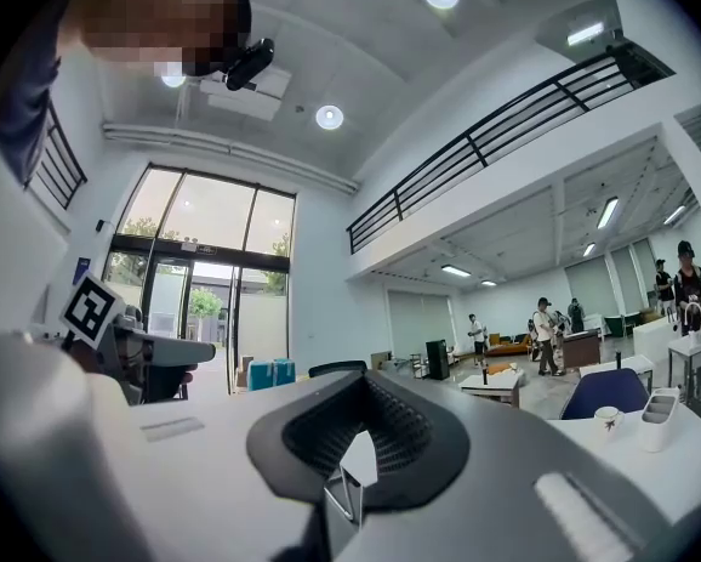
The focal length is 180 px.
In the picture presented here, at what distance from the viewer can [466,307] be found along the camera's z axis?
6008 millimetres

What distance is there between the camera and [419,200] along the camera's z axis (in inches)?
99.34

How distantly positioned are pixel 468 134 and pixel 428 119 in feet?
3.823

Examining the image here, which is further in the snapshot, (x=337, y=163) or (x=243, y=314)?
(x=337, y=163)

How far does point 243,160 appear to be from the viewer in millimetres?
3119

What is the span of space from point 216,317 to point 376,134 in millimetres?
4771

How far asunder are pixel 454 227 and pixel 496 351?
5057 millimetres

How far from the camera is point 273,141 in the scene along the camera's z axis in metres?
3.389

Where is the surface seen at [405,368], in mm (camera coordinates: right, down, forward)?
(1103, 1788, 3404)

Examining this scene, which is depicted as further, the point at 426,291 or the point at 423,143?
the point at 426,291

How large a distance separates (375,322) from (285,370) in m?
2.427

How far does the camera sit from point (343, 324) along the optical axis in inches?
140.54

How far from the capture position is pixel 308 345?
10.213 ft

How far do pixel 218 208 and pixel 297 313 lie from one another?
8.761 ft

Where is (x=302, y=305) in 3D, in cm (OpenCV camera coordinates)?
(-87.4, 43.9, 327.7)

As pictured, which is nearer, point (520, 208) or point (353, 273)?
point (520, 208)

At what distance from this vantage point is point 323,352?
3.193m

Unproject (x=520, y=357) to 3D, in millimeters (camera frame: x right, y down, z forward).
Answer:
(4863, 2233, 3763)

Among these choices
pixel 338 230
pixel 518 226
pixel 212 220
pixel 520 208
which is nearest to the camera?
pixel 520 208

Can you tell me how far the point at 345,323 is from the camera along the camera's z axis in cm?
359.6

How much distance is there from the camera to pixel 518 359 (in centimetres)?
361.5

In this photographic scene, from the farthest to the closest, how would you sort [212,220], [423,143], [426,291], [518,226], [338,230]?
[426,291] > [338,230] > [212,220] > [423,143] > [518,226]

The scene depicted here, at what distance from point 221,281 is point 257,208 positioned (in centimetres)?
169.1
